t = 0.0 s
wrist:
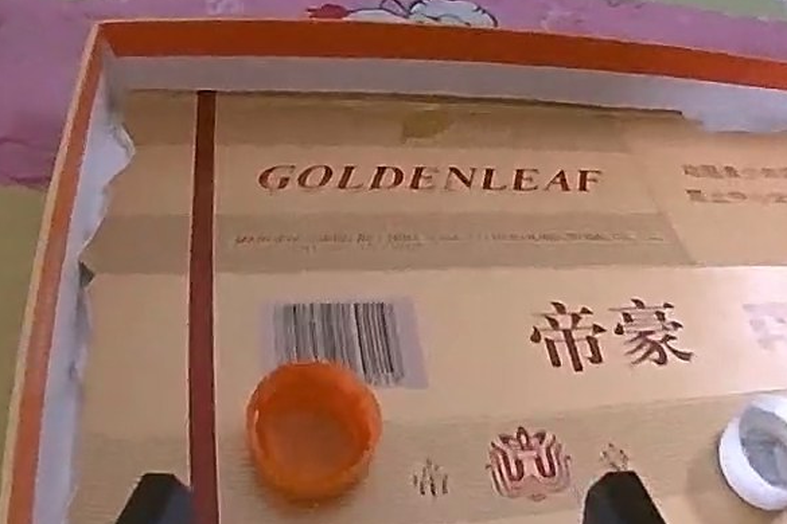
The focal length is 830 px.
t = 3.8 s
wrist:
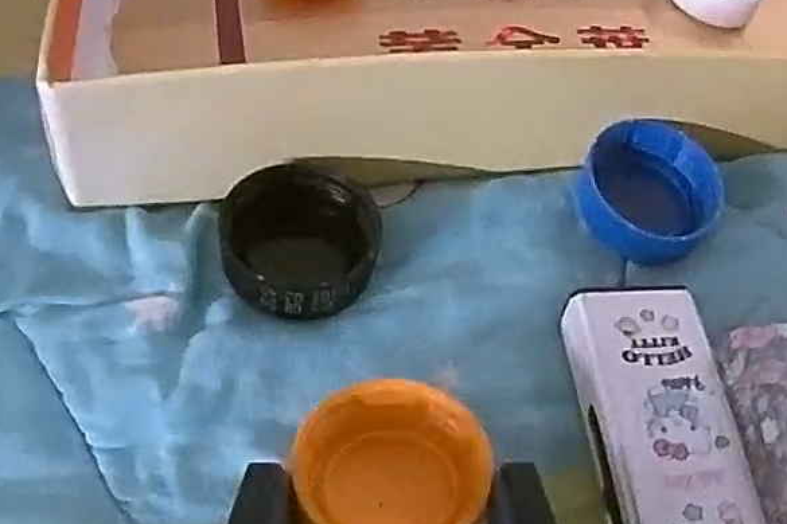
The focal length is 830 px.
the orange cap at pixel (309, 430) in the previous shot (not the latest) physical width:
1.2 inches.
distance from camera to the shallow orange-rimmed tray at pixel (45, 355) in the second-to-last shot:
6.9 inches.
